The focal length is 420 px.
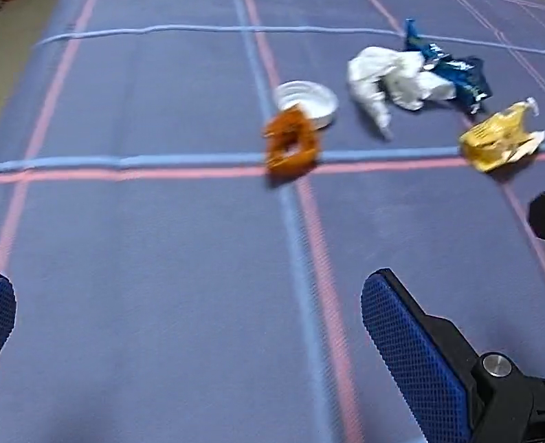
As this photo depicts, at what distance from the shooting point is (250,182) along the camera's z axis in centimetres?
23.3

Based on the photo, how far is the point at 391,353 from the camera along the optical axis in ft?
0.337

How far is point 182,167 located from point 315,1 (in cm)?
26.9

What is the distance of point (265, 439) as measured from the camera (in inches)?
6.05

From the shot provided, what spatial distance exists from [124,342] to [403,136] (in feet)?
0.703

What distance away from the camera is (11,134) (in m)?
0.232

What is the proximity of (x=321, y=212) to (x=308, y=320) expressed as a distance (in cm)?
6.4

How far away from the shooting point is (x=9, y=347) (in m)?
0.155

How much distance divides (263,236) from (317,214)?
0.110 ft

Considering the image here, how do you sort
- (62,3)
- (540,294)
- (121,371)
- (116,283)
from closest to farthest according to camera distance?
(121,371) < (116,283) < (540,294) < (62,3)

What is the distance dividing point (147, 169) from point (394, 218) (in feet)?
0.461

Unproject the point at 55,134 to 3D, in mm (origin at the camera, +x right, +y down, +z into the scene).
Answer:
(-134, -52, 235)

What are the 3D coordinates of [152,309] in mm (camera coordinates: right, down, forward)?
(-52, 40, 181)

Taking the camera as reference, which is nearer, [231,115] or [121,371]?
[121,371]

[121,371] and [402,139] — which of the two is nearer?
[121,371]

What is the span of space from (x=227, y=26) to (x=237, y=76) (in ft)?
0.257

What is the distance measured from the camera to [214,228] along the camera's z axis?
212mm

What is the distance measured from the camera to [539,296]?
210 millimetres

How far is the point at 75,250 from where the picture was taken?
0.191 meters

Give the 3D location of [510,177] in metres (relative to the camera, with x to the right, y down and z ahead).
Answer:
(0.171, -0.024, 0.266)

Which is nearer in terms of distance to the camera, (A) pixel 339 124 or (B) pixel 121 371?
(B) pixel 121 371

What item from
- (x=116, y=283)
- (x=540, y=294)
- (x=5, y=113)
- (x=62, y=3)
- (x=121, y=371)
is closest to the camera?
(x=121, y=371)

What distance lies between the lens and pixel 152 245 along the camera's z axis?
0.657 ft
